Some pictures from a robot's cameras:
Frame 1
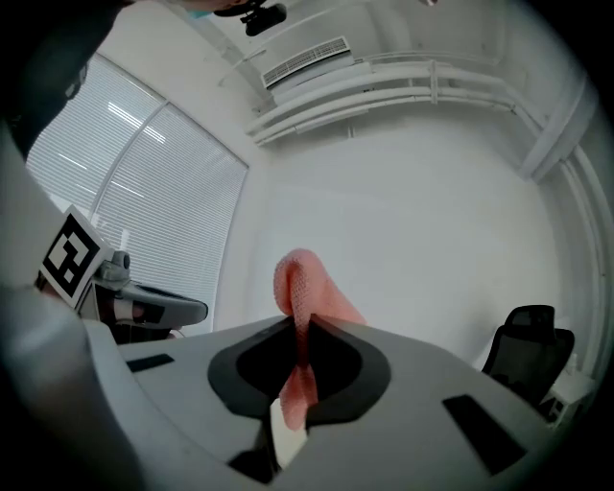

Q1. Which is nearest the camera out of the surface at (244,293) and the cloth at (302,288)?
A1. The cloth at (302,288)

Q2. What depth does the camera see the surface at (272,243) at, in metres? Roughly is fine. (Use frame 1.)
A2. 1.38 meters

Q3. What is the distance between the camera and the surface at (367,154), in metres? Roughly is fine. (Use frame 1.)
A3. 1.16 meters

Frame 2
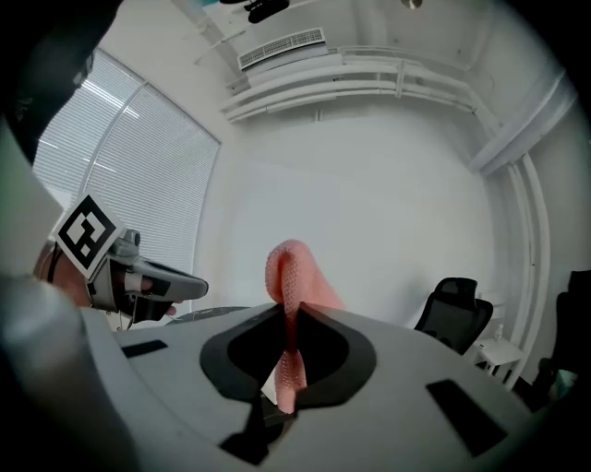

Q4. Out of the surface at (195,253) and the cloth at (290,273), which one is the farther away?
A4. The surface at (195,253)

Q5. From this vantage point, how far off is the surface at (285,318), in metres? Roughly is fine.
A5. 0.09 meters

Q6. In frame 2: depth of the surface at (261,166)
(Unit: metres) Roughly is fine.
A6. 1.48 meters

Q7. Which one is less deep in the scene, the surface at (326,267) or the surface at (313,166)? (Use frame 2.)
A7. The surface at (326,267)

